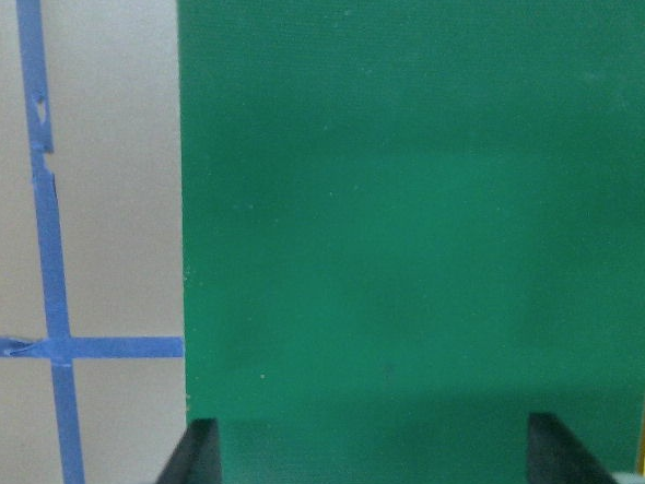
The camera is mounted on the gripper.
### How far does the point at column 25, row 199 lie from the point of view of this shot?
8.9 inches

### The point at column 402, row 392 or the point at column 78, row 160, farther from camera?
the point at column 78, row 160

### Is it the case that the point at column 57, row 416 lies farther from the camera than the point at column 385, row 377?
yep

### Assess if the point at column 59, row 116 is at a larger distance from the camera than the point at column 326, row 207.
yep

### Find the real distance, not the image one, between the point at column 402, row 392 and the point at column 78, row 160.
6.6 inches

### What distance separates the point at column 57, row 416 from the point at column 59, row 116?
5.5 inches

